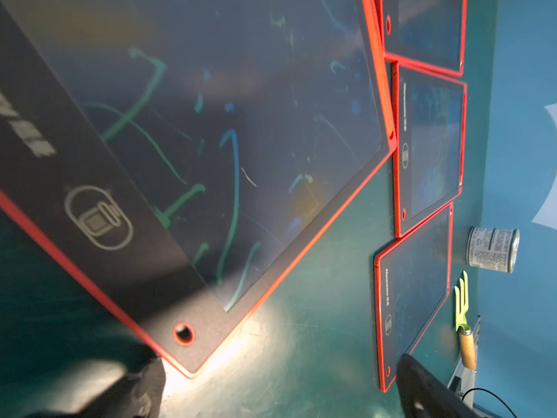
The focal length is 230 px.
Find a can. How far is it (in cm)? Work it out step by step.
Pixel: (492, 247)
Edge pixels: (489, 269), (495, 228)
Size in the image = sqrt((495 - 489)^2 + (269 - 228)^2) = 41 px
Physical size ≈ 6.9 cm
Depth = focal length * physical size / size in the image = 230 * 6.9 / 41 = 38.7 cm
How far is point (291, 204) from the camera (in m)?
0.131
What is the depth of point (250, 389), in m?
0.126
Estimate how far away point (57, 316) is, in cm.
7.3
